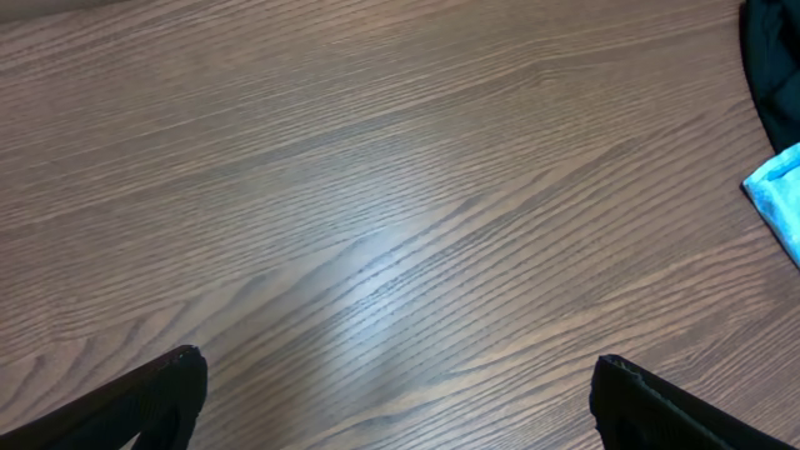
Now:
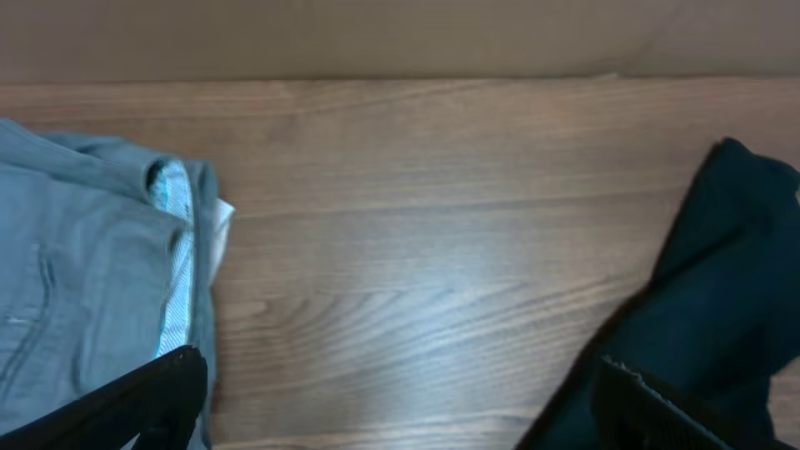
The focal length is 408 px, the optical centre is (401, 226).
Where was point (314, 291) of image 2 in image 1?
[53, 339]
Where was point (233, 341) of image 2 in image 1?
out of view
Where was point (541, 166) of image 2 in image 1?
[354, 79]
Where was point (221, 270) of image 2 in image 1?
out of view
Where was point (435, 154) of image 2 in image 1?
[201, 96]
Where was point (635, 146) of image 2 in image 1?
[470, 26]
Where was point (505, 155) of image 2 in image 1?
[301, 75]
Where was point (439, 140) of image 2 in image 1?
[202, 76]
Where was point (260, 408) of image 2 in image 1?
out of view
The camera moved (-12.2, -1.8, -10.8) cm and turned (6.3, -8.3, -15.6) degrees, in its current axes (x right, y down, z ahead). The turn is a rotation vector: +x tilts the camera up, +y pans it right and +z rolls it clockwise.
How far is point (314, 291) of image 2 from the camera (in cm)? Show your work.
In image 1: (53, 339)
Lens distortion: small
Without the rotation = (53, 339) rotated by (-6.3, 8.3, 15.6) degrees = (117, 290)
Disparity in x = 117 - 314 = -197 px
Pixels from centre = 117 - 401 = -284 px
Depth = (focal length × move right - pixels from centre × move ahead) / disparity = (408 × (-12.2) - (-284) × (-10.8)) / (-197) = (-4977.6 - 3067.2) / (-197) = -8044.8 / (-197) = 40.8 cm
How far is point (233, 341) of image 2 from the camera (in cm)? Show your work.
In image 1: out of view, so can't triangulate
Depth ≈ 38.1 cm
